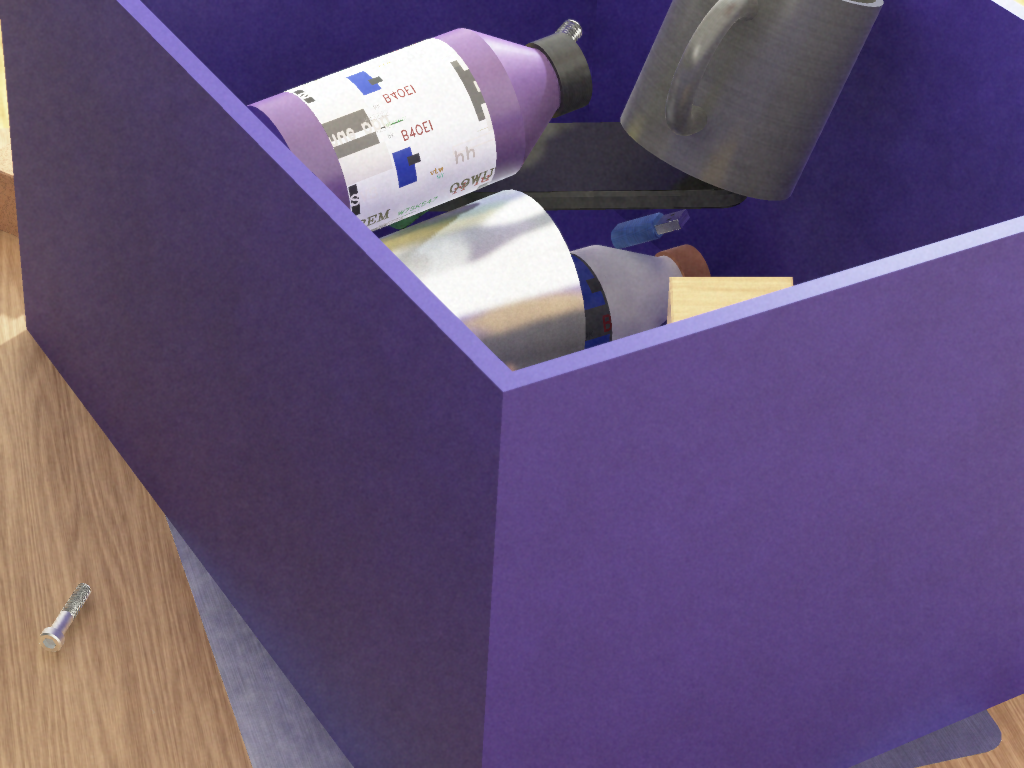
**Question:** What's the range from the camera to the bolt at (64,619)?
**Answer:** 35.3 inches.

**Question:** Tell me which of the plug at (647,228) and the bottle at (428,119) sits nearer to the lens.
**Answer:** The bottle.

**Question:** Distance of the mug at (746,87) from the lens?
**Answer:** 34.8 inches.

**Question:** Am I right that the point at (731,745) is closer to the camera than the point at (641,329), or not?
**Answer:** Yes.

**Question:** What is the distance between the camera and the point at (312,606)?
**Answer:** 33.1 inches.

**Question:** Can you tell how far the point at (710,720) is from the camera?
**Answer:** 31.5 inches.

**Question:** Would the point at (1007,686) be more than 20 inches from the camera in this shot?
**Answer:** Yes.

